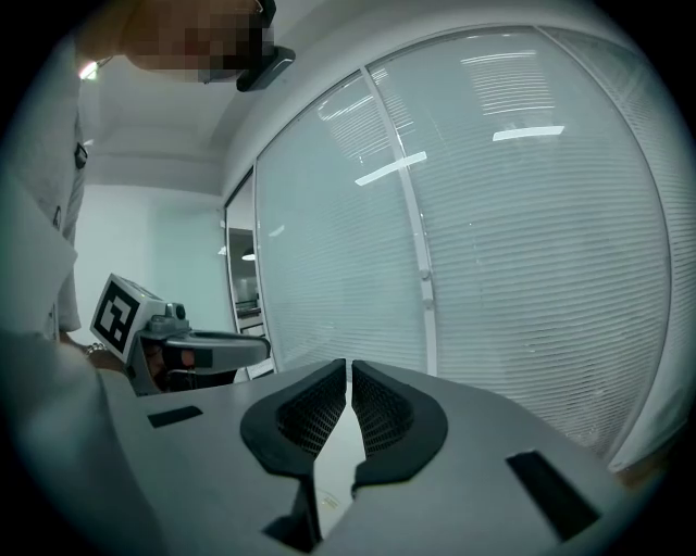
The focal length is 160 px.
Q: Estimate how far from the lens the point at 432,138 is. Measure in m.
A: 0.455
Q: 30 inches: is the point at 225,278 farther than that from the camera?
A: Yes
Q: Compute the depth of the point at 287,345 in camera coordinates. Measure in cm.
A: 99.2
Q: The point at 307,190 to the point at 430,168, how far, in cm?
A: 60.6
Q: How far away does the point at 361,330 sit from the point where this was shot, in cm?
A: 68.2
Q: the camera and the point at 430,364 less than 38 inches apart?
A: Yes
